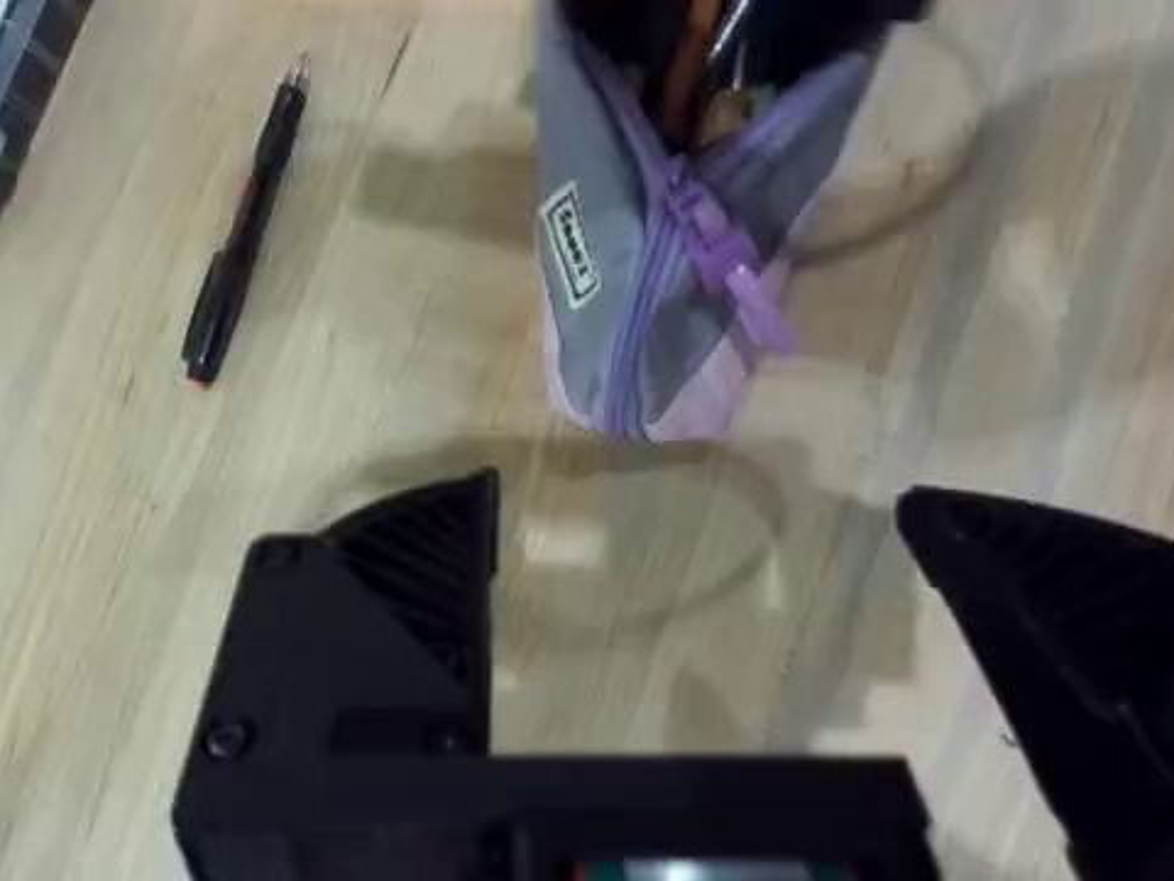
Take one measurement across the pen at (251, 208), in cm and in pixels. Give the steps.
True size ≈ 14.5 cm
Edge pixels: (194, 380), (303, 55)
Size in the image = √((303 − 194)² + (380 − 55)²) = 343 px
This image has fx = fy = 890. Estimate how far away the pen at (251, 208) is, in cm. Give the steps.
Distance = focal length × true size ÷ size in the image = 890 × 14.5 ÷ 343 = 37.6 cm
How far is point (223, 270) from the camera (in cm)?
36.1
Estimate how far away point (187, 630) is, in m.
0.357
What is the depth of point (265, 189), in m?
0.367
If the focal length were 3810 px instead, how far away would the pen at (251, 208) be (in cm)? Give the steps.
Distance = focal length × true size ÷ size in the image = 3810 × 14.5 ÷ 343 = 161.1 cm
